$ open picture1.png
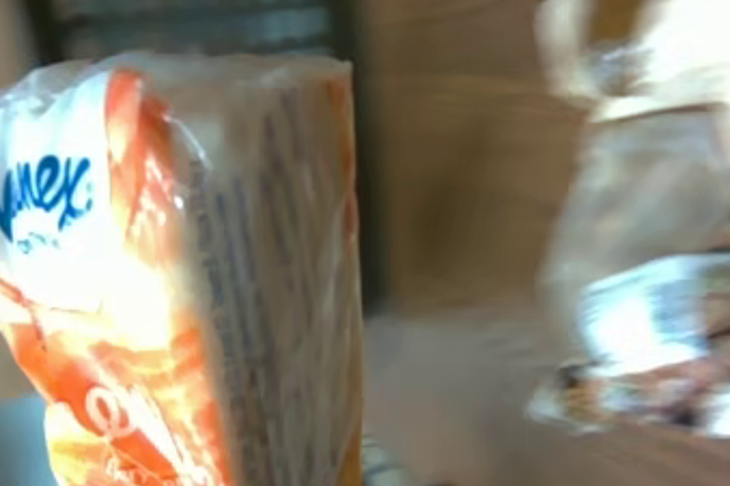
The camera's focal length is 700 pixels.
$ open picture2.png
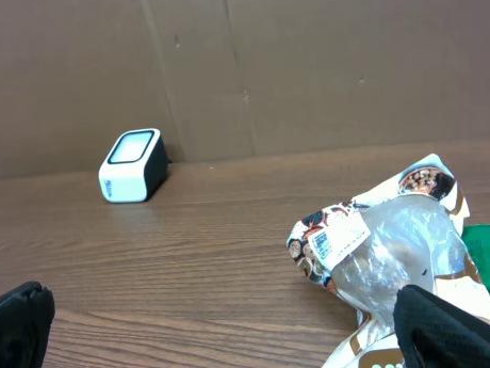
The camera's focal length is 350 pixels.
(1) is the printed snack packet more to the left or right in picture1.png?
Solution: left
